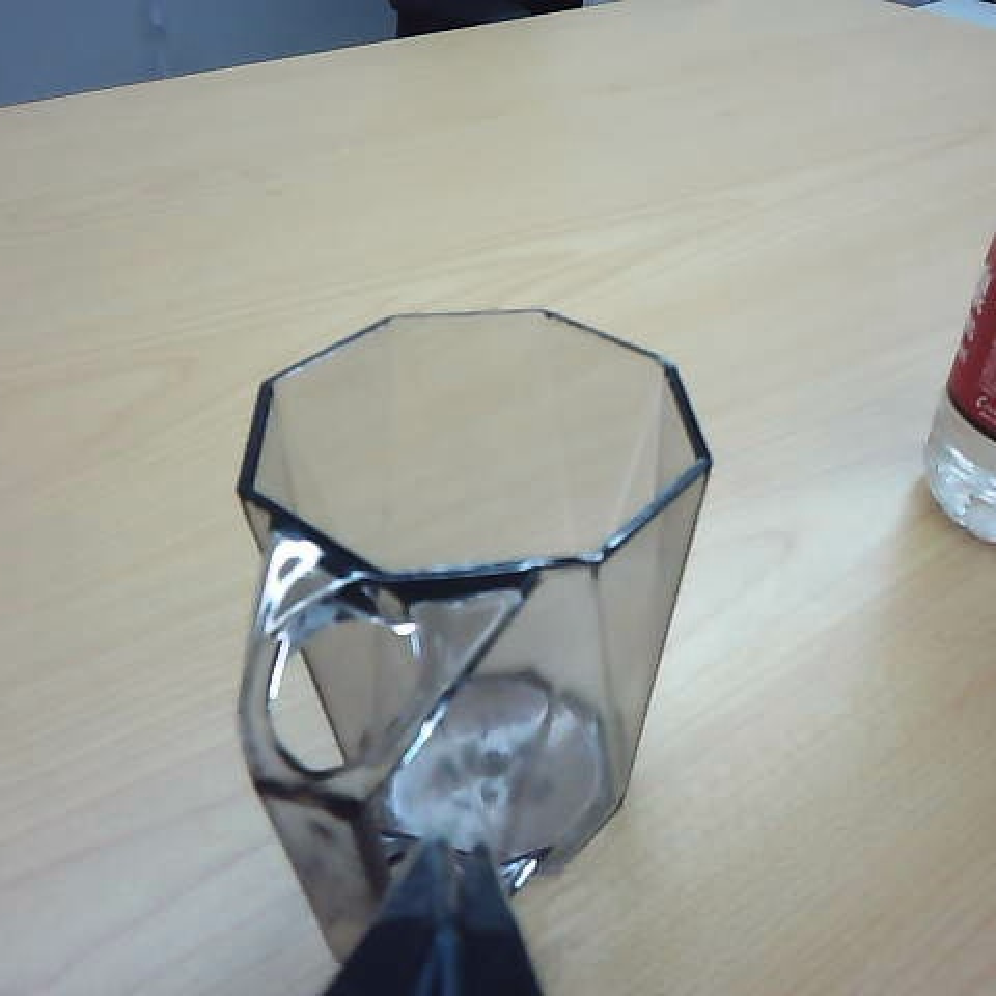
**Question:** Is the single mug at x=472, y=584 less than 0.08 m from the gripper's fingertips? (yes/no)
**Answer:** yes

